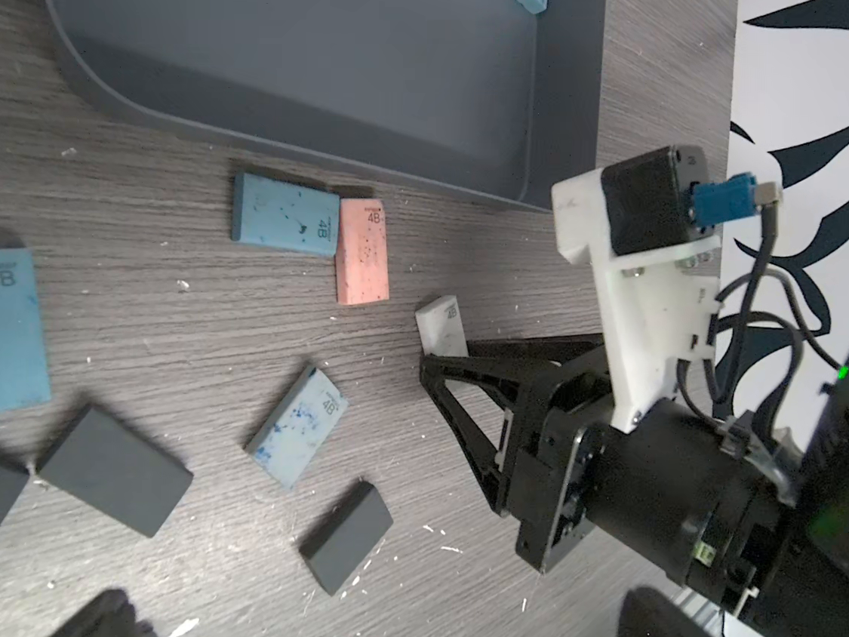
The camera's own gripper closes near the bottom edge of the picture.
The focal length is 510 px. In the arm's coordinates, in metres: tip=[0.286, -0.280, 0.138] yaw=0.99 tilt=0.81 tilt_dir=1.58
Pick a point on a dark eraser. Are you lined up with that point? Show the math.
Dark eraser: pixel (100, 463)
Going straight down, the gripper lands at: (162, 473)
Offset right in the picture ≈ -0.019 m
Offset up in the picture ≈ 0.008 m
Picture right, in the arm's axes = (cos(yaw), sin(yaw)) = (cos(0.99), sin(0.99)) = (0.549, 0.836)
Picture up, in the arm's axes = (-sin(yaw), cos(yaw)) = (-0.836, 0.549)
Move = offset right × picture right + offset up × picture up = -0.019 × (0.549, 0.836) + 0.008 × (-0.836, 0.549) = (-0.017, -0.011) m
Target = tip + move = (0.286, -0.280) + (-0.017, -0.011) = (0.269, -0.291) m
Distance to move = √((-0.017)² + (-0.011)²) = 0.02025 m
Lined up (within 0.02 m)? 0.02025 ≥ 0.02, so no
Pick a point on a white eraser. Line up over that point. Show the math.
White eraser: pixel (438, 318)
Going straight down, the gripper lands at: (162, 473)
Offset right in the picture ≈ 0.146 m
Offset up in the picture ≈ 0.049 m
Picture right, in the arm's axes = (cos(yaw), sin(yaw)) = (cos(0.99), sin(0.99)) = (0.549, 0.836)
Picture up, in the arm's axes = (-sin(yaw), cos(yaw)) = (-0.836, 0.549)
Move = offset right × picture right + offset up × picture up = 0.146 × (0.549, 0.836) + 0.049 × (-0.836, 0.549) = (0.039, 0.149) m
Target = tip + move = (0.286, -0.280) + (0.039, 0.149) = (0.325, -0.131) m
Distance to move = √(0.039² + 0.149²) = 0.154 m
Lined up to begin with (within 0.02 m)? 0.154 ≥ 0.02, so no
